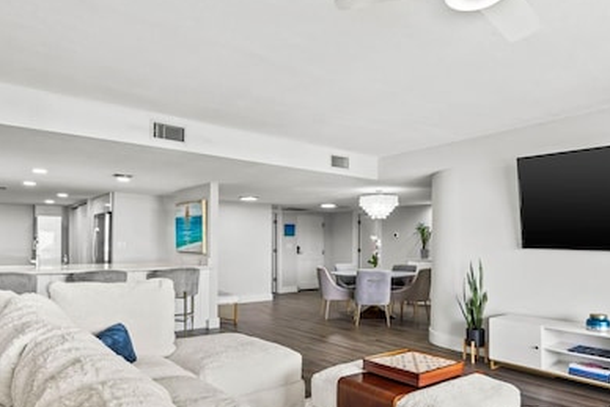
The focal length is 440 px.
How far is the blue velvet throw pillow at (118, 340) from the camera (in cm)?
239.6
